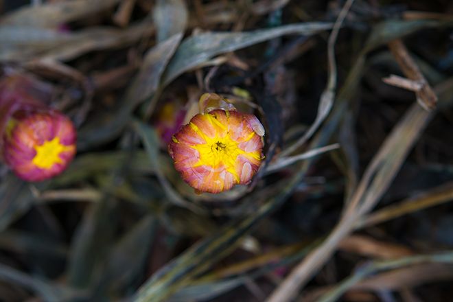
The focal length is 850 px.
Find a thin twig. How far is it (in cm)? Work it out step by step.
Pixel: (413, 74)
Opposite edges: (393, 40), (434, 108)
Span in pixels = sqrt((434 - 393)^2 + (108 - 40)^2) = 79 px
Physical span: about 2.0 cm
Distance from the camera = focal length * physical span / span in pixels = 850 * 2.0 / 79 = 21.5 cm
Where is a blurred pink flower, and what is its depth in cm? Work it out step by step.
Pixel: (38, 144)
Opposite edges: (4, 160), (74, 128)
Span in pixels = sqrt((74 - 4)^2 + (160 - 128)^2) = 77 px
Physical span: about 1.8 cm
Distance from the camera = focal length * physical span / span in pixels = 850 * 1.8 / 77 = 19.9 cm
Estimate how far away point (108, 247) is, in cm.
25.9
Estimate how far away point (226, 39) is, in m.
0.21
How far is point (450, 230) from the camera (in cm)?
25.4
